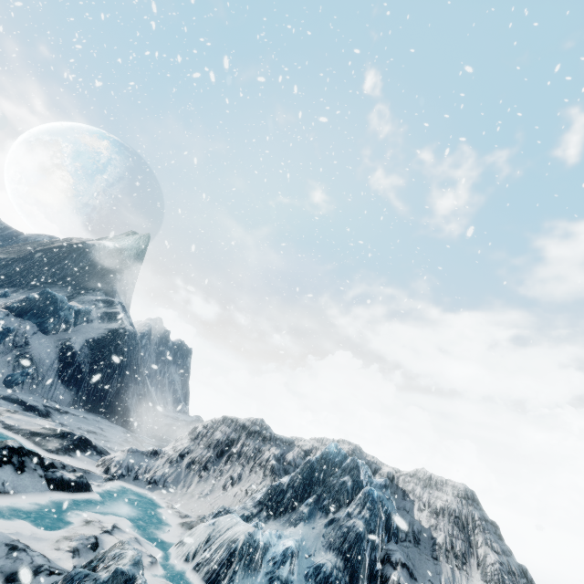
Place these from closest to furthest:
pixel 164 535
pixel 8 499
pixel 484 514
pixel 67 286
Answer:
pixel 8 499 → pixel 164 535 → pixel 484 514 → pixel 67 286

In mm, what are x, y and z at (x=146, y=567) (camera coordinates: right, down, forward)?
(-3931, 7431, 7887)

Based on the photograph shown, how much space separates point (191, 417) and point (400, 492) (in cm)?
6228

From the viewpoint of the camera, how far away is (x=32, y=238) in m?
75.6

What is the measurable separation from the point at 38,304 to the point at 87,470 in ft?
92.8

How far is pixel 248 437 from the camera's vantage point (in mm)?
19031

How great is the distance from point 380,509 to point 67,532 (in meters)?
12.0

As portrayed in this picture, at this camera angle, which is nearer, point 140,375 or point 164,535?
point 164,535

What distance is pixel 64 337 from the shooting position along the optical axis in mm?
33188

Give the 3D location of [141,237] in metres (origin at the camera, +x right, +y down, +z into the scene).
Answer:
(-33.74, -12.20, 65.62)

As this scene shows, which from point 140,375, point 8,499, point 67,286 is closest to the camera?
point 8,499

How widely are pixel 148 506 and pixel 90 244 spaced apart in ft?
181

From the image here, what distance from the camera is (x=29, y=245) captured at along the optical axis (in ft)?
165

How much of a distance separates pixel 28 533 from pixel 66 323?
111 feet

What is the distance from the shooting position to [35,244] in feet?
168

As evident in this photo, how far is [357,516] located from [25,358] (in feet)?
106

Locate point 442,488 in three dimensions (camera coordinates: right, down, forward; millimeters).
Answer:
(7904, 10354, 15375)

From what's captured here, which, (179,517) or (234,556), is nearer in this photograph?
(234,556)

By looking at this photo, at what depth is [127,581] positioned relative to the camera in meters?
5.27

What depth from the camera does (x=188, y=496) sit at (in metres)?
14.9

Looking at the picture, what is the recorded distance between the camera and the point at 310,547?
11.1 meters

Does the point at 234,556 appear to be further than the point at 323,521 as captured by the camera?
No

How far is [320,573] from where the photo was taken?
9992mm
